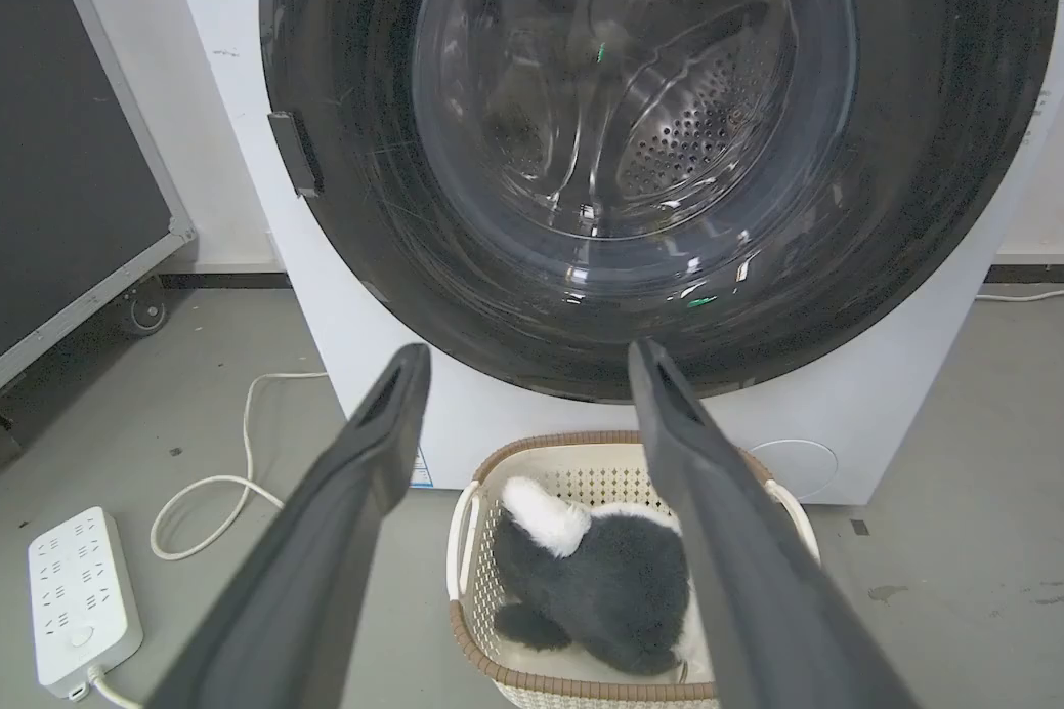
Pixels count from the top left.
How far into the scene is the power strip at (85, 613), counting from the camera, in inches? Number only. 21.1
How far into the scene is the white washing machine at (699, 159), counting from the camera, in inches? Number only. 15.7
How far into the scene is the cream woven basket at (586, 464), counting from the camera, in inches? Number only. 21.2
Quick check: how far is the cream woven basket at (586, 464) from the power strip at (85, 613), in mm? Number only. 588
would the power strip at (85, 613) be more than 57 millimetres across yes
